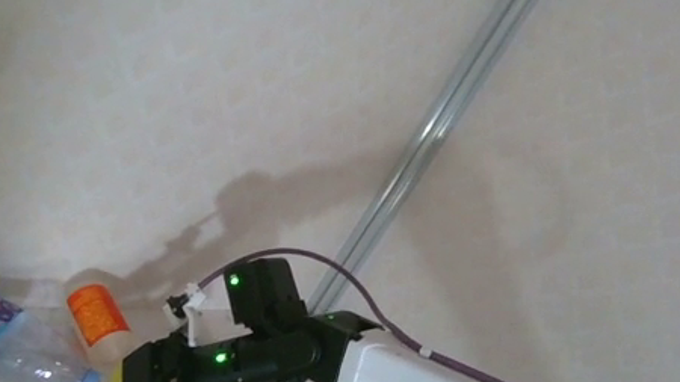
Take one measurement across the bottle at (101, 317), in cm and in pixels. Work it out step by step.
Physical size: about 5.3 cm
Edges: (76, 330), (118, 309)
Size in pixels = sqrt((118 - 76)^2 + (330 - 309)^2) = 47 px
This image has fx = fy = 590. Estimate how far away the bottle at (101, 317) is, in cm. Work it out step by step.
Distance from the camera = focal length * physical size / size in pixels = 590 * 5.3 / 47 = 66.5 cm
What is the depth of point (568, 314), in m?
0.775
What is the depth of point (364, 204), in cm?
97.2
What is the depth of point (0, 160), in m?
0.587
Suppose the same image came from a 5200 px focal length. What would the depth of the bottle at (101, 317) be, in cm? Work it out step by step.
Distance from the camera = focal length * physical size / size in pixels = 5200 * 5.3 / 47 = 586.4 cm
